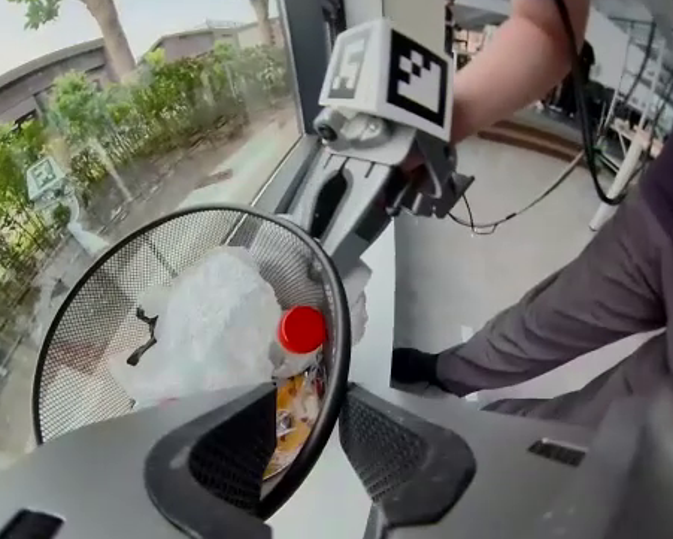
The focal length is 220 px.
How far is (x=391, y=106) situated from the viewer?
4.35 inches

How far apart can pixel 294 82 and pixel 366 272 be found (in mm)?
741

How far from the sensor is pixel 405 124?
0.120 m

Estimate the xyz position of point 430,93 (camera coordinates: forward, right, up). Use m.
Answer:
(0.118, 0.061, 0.109)

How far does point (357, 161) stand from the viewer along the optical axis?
16.0cm

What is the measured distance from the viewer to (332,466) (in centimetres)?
24.4

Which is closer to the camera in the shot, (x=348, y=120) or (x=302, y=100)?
(x=348, y=120)

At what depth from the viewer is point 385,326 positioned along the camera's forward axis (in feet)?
1.226

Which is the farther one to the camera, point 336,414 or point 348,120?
point 348,120

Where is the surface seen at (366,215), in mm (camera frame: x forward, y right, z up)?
(152, 21, 36)

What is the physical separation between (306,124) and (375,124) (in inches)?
28.04

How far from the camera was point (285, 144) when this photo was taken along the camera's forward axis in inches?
26.65

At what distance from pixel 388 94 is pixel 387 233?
39.8 cm

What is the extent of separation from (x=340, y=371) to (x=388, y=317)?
285 mm

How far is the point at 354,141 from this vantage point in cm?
15.0

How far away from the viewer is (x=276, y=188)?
1.762 feet

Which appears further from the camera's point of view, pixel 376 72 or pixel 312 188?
pixel 312 188

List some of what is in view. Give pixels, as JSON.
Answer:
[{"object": "trash bin", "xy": [97, 332]}, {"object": "plastic bag", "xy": [211, 323]}, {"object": "red-capped bottle", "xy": [302, 332]}]
